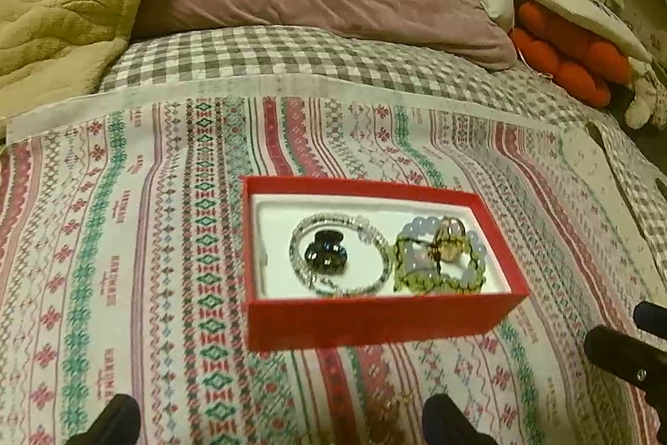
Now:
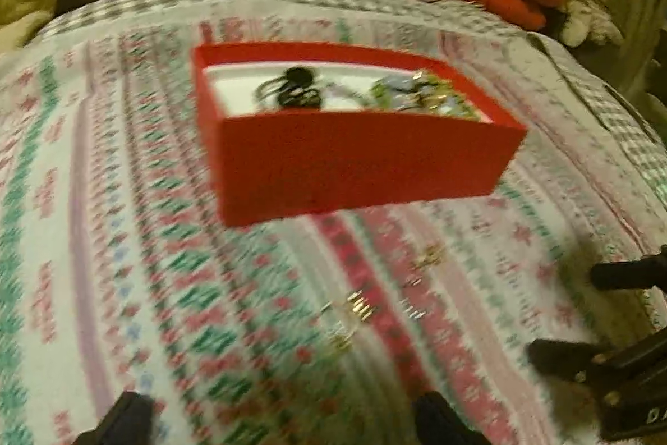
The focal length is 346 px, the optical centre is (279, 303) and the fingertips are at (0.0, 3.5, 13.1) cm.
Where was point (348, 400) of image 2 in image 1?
out of view
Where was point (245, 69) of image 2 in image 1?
[290, 201]
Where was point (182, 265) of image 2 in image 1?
[212, 383]
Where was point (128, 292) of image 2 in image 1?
[171, 394]
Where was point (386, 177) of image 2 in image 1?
[385, 331]
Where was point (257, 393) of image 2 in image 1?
out of view
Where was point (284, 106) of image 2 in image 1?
[312, 265]
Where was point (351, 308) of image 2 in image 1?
[326, 436]
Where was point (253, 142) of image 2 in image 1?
[276, 318]
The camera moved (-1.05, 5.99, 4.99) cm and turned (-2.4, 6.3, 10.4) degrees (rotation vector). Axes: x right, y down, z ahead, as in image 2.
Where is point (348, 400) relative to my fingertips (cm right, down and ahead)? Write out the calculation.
Same point in image 1: out of view, so can't triangulate
Depth by eye ~ 12.1 cm
Right of the camera ~ 2.5 cm
Down from the camera ~ 3.6 cm
Offset = (right, down, depth) - fingertips = (2.5, 3.6, 12.1) - (0.0, 3.5, 13.1) = (2.5, 0.1, -1.0) cm
Between the fingers? maybe
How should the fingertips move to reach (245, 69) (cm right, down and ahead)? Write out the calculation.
Same point in image 1: (290, 201)
Lens distortion: too large to triangulate
Depth by eye ~ 16.1 cm
Right of the camera ~ -1.9 cm
Down from the camera ~ -13.1 cm
Offset = (right, down, depth) - fingertips = (-1.9, -13.1, 16.1) - (0.0, 3.5, 13.1) = (-1.9, -16.6, 3.0) cm
Between the fingers? no
